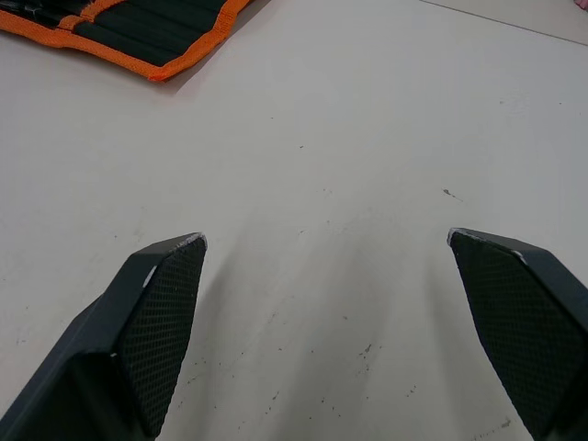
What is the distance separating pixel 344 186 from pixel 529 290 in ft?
0.29

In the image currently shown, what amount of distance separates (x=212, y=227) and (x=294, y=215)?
0.101 feet

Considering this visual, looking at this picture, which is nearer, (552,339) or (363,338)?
(552,339)

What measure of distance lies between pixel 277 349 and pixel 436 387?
0.159 ft

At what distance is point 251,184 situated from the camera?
0.14m

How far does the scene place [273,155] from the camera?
0.15 m

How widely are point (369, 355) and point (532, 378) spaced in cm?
4.9

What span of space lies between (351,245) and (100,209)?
9.3cm

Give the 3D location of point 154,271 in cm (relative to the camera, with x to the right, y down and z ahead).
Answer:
(-2.6, 1.0, 6.9)

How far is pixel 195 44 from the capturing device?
191 millimetres

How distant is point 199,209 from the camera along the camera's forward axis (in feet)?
0.44

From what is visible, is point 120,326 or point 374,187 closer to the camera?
point 120,326

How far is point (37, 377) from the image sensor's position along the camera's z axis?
53 millimetres

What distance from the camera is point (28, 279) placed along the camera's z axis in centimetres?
11.4

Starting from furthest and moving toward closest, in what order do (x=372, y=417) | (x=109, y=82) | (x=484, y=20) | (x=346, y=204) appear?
(x=484, y=20)
(x=109, y=82)
(x=346, y=204)
(x=372, y=417)

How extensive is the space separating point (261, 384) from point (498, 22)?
0.29 m

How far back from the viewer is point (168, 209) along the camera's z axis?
0.13 meters

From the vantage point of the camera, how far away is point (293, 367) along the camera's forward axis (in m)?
0.11

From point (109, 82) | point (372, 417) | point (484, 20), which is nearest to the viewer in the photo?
point (372, 417)

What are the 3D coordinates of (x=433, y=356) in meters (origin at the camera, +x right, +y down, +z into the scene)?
(0.044, 0.043, 0.110)

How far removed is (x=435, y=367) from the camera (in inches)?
4.28

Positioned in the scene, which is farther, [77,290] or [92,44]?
[92,44]

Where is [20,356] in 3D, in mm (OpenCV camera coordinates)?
(-76, 39, 101)
